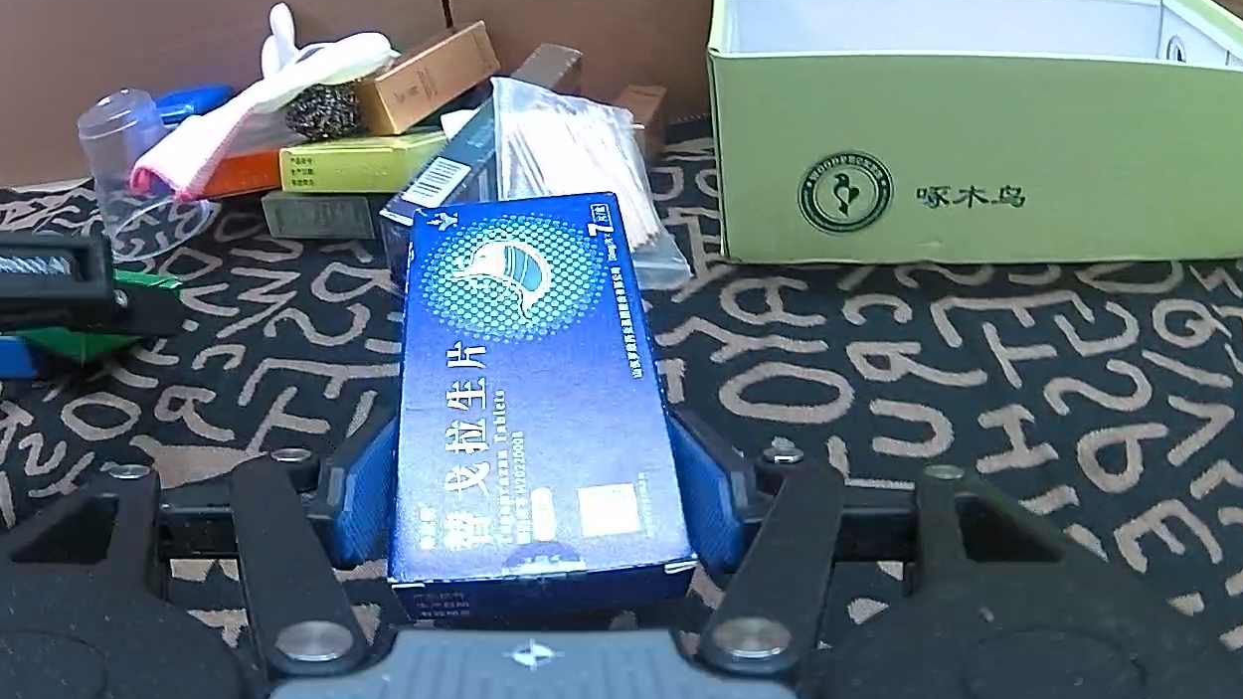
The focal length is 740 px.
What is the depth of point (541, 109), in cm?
31.7
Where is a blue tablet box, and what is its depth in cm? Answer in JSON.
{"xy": [532, 389], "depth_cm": 13.7}
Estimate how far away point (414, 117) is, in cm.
37.7
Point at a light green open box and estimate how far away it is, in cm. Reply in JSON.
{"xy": [999, 115], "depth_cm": 22.4}
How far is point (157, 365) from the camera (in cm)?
28.1
